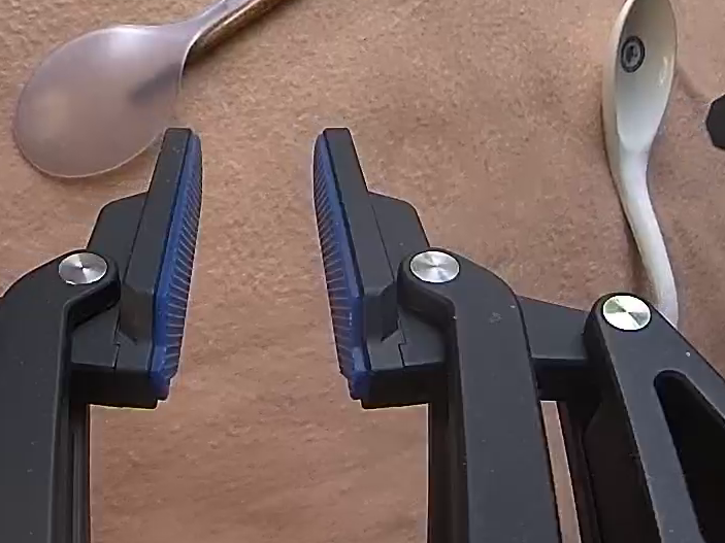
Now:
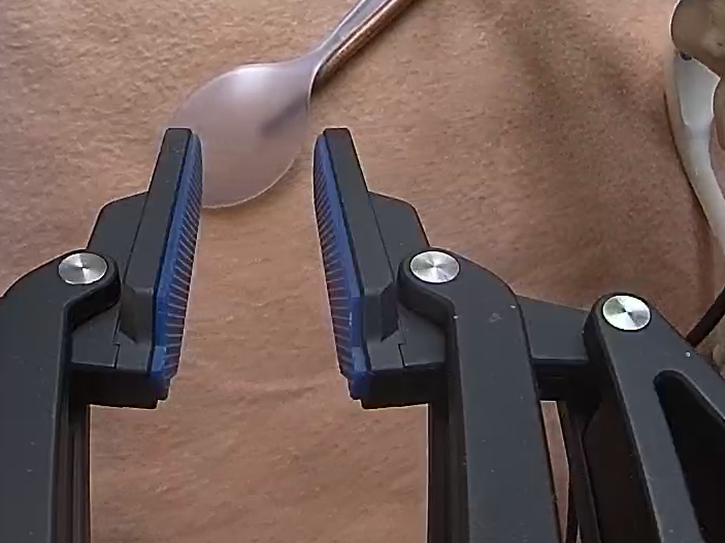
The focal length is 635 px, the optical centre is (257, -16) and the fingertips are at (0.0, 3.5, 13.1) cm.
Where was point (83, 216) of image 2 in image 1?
out of view
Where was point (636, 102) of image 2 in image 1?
[568, 113]
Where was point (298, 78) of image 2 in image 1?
[174, 45]
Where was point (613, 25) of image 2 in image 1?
[548, 26]
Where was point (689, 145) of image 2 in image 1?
[623, 165]
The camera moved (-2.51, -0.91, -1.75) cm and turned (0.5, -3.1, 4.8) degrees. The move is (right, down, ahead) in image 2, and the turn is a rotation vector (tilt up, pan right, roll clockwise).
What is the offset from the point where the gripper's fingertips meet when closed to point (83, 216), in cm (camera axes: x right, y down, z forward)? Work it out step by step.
In image 1: out of view, so can't triangulate
Estimated depth ~ 16.6 cm
Right of the camera ~ -4.9 cm
Down from the camera ~ 6.6 cm
Offset = (right, down, depth) - fingertips = (-4.9, 6.6, 16.6) - (0.0, 3.5, 13.1) = (-4.9, 3.1, 3.5) cm
If I closed now, would that point be between the fingertips? no
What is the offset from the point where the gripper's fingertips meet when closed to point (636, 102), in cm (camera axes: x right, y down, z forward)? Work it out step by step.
In image 1: (568, 113)
Lens distortion: too large to triangulate
Estimated depth ~ 23.0 cm
Right of the camera ~ 16.0 cm
Down from the camera ~ 5.0 cm
Offset = (right, down, depth) - fingertips = (16.0, 5.0, 23.0) - (0.0, 3.5, 13.1) = (16.0, 1.5, 9.9) cm
If I closed now, would that point be between the fingertips? no
